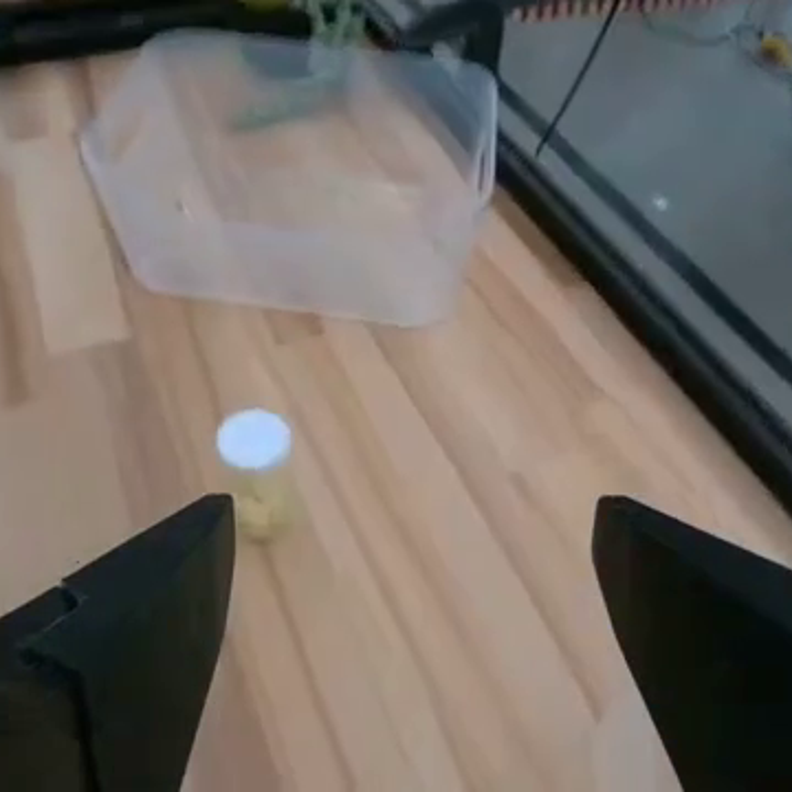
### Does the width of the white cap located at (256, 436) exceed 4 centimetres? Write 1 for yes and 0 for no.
0

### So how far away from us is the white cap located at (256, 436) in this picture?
The distance from the camera to the white cap located at (256, 436) is 25.9 centimetres.

